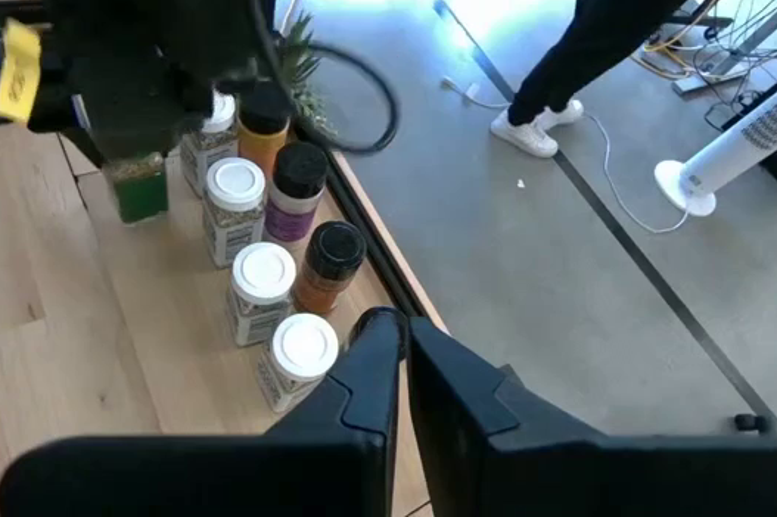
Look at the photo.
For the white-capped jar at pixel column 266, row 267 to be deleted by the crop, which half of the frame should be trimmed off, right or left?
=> left
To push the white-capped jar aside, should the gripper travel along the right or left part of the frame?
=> left
